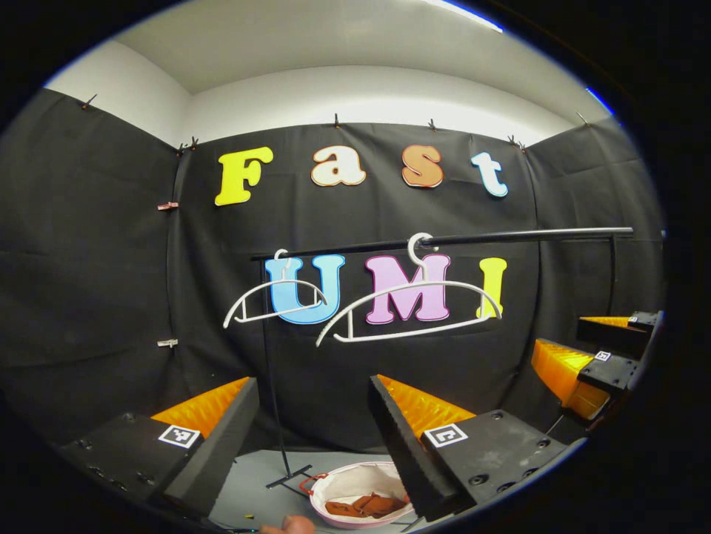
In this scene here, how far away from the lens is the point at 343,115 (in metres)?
1.044

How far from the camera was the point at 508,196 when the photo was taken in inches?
36.29

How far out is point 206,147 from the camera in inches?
38.09

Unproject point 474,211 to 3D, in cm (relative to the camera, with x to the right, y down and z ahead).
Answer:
(54.0, -27.8, 93.9)

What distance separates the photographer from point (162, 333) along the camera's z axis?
84.7 centimetres

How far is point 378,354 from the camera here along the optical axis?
966 millimetres

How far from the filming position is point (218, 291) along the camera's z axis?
95.7 cm

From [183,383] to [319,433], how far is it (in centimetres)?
82.8

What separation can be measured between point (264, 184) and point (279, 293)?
57.5cm

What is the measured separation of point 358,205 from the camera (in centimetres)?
99.9

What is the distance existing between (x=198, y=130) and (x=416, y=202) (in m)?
1.418

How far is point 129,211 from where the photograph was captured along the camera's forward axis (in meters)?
0.688

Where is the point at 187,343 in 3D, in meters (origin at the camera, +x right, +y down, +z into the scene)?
(-0.843, 0.454, 0.926)

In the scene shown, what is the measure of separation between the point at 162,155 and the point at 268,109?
0.693 m

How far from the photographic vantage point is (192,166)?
37.82 inches

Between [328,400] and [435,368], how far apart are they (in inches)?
20.93

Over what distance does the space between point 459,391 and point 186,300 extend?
144.5cm

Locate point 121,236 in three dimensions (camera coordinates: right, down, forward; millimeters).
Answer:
(-1011, -168, 652)
